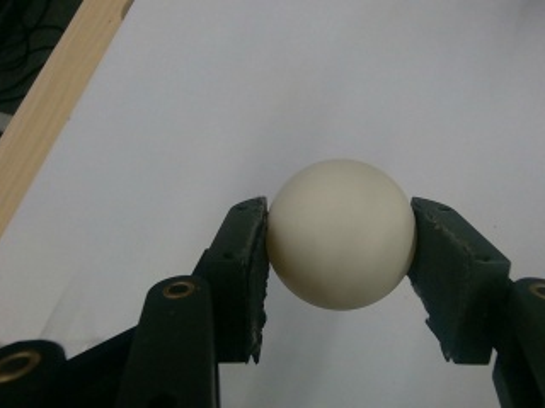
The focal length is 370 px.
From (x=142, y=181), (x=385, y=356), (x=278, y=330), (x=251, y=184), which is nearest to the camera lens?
(x=385, y=356)

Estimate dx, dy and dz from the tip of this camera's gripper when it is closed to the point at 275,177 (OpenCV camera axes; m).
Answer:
(-0.018, -0.028, 0.173)

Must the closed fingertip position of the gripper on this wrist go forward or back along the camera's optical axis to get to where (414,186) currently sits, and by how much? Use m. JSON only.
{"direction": "forward", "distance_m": 0.139}

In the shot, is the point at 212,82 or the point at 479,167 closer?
the point at 479,167

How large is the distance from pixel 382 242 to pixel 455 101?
23.2cm

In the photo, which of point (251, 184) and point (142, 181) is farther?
point (142, 181)

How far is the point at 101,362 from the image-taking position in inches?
2.51

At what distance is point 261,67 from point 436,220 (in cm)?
27.6

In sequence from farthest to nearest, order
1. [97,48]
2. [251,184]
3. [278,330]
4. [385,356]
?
[97,48] > [251,184] > [278,330] > [385,356]

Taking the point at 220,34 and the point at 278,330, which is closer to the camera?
the point at 278,330

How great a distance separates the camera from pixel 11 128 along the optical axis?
0.415 meters

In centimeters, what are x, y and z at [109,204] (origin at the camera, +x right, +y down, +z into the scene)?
(-13.5, 0.1, 32.4)

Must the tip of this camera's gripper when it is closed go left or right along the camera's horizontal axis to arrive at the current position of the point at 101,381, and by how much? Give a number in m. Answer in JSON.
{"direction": "left", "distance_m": 0.048}

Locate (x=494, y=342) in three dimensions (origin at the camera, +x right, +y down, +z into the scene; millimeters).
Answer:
(42, 26, 66)

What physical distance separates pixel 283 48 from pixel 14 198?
0.291 metres

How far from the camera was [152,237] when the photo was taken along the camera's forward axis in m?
0.302

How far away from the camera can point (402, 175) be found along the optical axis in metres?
0.255

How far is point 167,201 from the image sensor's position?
1.009ft

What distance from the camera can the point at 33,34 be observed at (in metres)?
1.560

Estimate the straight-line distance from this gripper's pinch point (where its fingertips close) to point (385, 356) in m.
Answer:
0.152

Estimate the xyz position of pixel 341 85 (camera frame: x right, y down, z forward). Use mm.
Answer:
(56, -95, 292)

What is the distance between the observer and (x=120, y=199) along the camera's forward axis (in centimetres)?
32.2

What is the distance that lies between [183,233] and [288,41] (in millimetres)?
186

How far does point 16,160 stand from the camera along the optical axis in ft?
1.294

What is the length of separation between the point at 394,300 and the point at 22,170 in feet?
1.210

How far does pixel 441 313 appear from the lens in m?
0.073

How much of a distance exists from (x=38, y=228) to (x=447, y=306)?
35.8 centimetres
